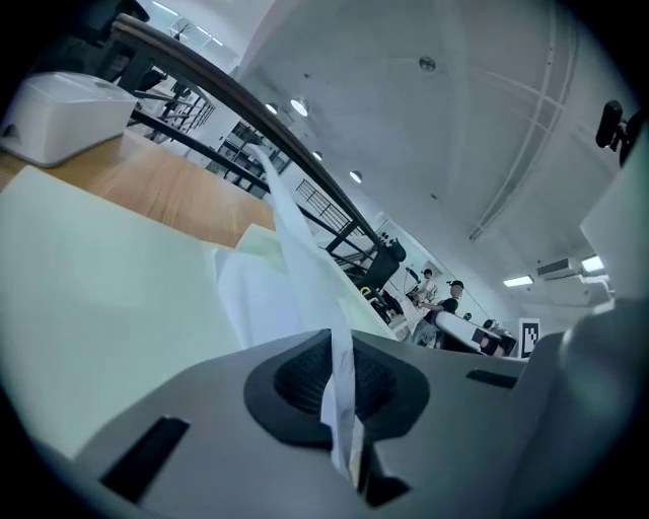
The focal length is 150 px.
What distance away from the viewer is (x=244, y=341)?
141 millimetres

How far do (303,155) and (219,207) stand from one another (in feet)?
1.42

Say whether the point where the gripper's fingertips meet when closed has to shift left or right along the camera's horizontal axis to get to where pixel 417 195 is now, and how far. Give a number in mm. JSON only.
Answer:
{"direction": "right", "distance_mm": 3224}

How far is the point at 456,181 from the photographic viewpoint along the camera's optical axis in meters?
2.93

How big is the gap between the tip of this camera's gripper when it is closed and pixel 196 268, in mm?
179

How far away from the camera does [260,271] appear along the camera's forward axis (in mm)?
240

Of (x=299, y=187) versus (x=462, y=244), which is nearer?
(x=462, y=244)

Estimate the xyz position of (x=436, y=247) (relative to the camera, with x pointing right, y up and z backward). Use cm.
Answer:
(378.5, 34.0, -460.9)

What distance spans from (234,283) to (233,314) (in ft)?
0.16

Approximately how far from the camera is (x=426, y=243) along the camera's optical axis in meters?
4.79

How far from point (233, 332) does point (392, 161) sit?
562.2 centimetres

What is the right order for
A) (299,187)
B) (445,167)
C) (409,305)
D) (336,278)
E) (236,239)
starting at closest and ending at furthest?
(236,239) < (336,278) < (409,305) < (445,167) < (299,187)

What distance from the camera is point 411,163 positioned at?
12.169 feet

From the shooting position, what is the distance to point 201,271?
0.523 ft

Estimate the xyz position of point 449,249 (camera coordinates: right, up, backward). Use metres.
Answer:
(4.164, 0.265, -4.363)

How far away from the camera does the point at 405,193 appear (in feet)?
16.40

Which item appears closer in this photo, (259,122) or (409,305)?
(259,122)

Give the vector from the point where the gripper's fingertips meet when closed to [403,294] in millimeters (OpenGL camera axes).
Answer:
(916, -390, -1598)

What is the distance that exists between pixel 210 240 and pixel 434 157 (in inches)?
180.68

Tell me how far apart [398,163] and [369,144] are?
1107 millimetres

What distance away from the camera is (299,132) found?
199.67 inches

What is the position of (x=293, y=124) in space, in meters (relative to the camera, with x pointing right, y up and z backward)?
(-1.242, 5.088, -4.675)

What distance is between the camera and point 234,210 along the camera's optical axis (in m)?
0.33

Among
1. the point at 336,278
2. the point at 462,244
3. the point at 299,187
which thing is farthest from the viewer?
the point at 299,187

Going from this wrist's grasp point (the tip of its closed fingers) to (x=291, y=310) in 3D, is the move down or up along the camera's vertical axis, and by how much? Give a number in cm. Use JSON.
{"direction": "down", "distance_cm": 3.0}

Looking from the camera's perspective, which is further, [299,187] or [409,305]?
[299,187]

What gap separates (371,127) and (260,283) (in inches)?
200.37
